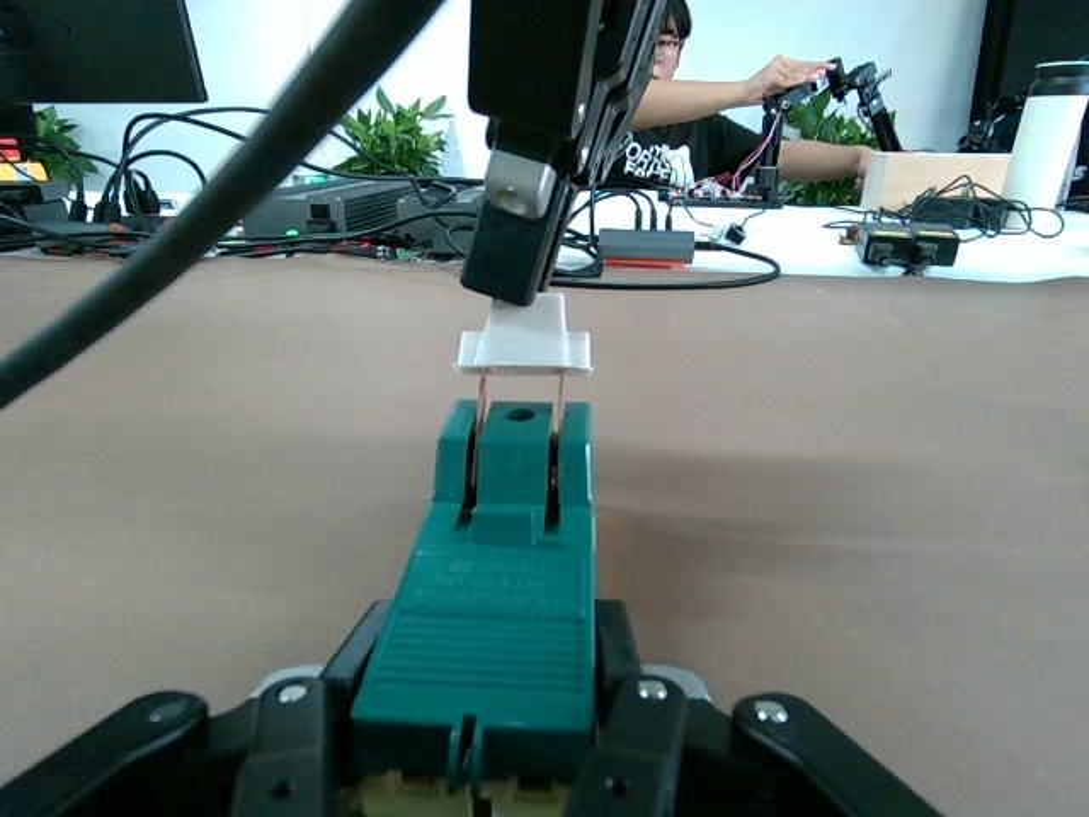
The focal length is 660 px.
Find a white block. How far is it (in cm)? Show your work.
Pixel: (524, 337)
Edge pixels: (459, 370), (590, 348)
Span in pixels = sqrt((590 - 459)^2 + (370 - 348)^2) = 133 px
Real span ≈ 3.8 cm
Depth = focal length * real span / span in pixels = 660 * 3.8 / 133 = 18.9 cm
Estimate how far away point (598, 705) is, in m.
0.12
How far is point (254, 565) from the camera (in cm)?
20.1
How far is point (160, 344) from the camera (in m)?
0.40
